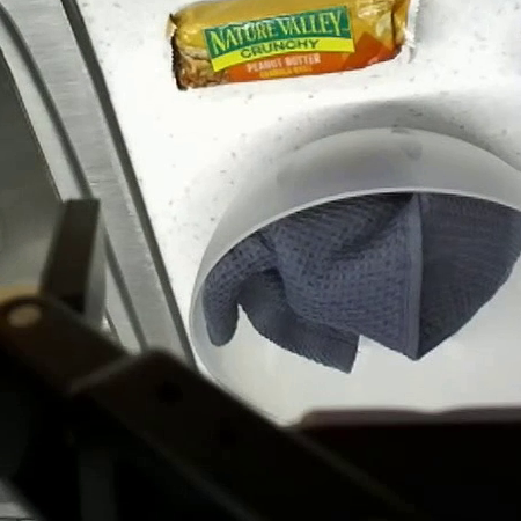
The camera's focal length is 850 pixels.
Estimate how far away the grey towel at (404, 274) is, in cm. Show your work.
Real size: about 16.9 cm
Edge pixels: (204, 311), (520, 253)
Apparent size = sqrt((520 - 204)^2 + (311 - 253)^2) = 321 px
Distance = focal length * real size / apparent size = 850 * 16.9 / 321 = 44.8 cm
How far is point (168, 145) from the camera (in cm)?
46.8
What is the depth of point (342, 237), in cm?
41.4
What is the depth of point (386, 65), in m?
0.423
